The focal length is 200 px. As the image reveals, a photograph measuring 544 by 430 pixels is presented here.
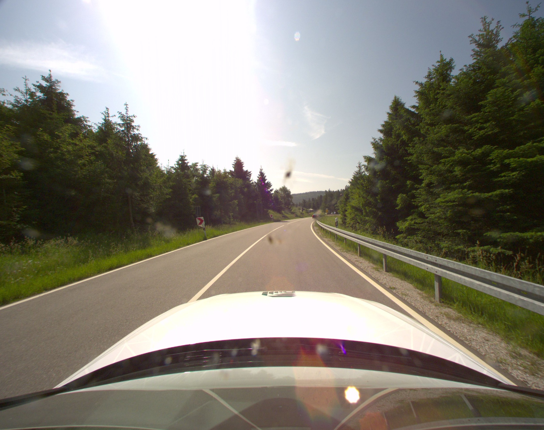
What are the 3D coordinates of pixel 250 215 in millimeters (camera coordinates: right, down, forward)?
(-4920, 306, 40062)

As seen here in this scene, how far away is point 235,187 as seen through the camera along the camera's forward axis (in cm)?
3745

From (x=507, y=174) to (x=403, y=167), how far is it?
456 inches

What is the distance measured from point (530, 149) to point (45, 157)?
77.1ft

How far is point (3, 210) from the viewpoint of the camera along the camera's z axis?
8.74 m

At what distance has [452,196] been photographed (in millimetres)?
7668

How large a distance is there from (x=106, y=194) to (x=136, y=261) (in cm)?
858

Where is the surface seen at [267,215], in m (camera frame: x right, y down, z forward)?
(-1.76, 0.47, 44.96)

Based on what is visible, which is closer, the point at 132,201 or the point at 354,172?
the point at 132,201

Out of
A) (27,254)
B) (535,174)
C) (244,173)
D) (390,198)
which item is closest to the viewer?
(535,174)

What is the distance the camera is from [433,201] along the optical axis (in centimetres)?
869

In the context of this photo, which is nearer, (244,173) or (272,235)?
(272,235)

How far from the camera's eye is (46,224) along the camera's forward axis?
1137 cm

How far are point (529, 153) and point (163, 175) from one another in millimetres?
25226

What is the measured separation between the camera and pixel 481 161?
8.07 metres

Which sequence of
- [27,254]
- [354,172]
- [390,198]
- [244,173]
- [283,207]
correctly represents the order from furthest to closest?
[283,207] > [244,173] > [354,172] > [390,198] > [27,254]

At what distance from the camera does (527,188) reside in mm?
7601

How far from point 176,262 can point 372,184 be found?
1790 centimetres

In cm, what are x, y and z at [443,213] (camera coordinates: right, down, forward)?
(730, 1, 886)

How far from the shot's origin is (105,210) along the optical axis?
1252 centimetres

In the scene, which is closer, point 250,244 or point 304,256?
point 304,256

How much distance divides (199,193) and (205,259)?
2060 centimetres

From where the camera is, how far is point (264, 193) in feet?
157
